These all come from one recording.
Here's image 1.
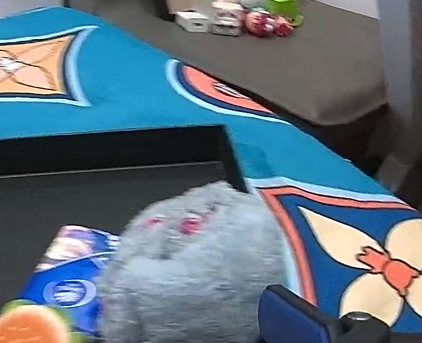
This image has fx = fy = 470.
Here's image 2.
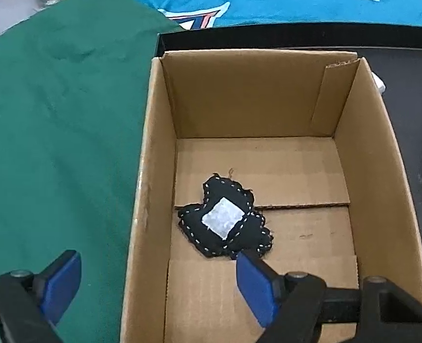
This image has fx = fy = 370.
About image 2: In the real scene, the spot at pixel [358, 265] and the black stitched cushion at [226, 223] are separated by 103mm, point to point.
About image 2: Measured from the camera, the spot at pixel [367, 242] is 232mm away.
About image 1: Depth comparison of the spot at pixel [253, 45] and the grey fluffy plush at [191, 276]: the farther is the spot at pixel [253, 45].
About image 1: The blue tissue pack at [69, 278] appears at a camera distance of 237mm.
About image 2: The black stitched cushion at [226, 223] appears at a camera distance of 251mm.
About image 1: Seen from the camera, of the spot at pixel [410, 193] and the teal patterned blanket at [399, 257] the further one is the spot at pixel [410, 193].
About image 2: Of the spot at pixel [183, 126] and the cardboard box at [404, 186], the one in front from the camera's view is the cardboard box at [404, 186].
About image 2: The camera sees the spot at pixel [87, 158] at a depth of 325mm.
